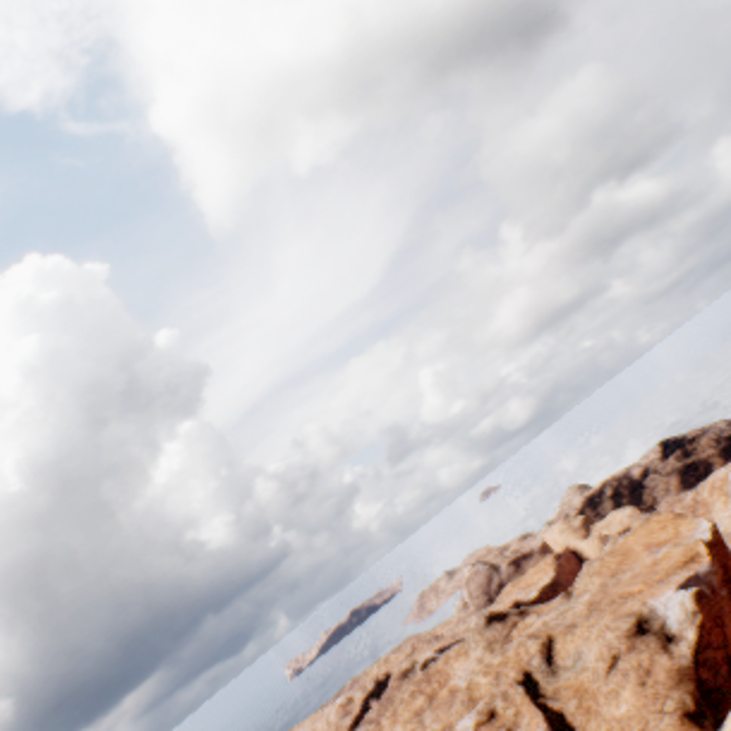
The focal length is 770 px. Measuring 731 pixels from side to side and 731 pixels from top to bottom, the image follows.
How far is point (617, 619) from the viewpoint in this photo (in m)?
46.9

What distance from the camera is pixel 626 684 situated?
42913 mm

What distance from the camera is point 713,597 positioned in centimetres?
4327

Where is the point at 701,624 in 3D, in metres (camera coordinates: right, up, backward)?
(16.84, -13.46, -42.24)

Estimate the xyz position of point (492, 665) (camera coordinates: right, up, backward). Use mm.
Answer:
(8253, -20826, -54540)

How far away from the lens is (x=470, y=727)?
1885 inches

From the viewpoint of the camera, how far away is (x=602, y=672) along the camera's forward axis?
4556 cm

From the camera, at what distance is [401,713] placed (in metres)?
66.7

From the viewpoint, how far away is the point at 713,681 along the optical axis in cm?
4084

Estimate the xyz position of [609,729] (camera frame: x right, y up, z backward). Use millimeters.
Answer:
(12246, -19012, -41791)

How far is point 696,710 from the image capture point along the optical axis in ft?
128

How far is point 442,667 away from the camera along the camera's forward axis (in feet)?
237
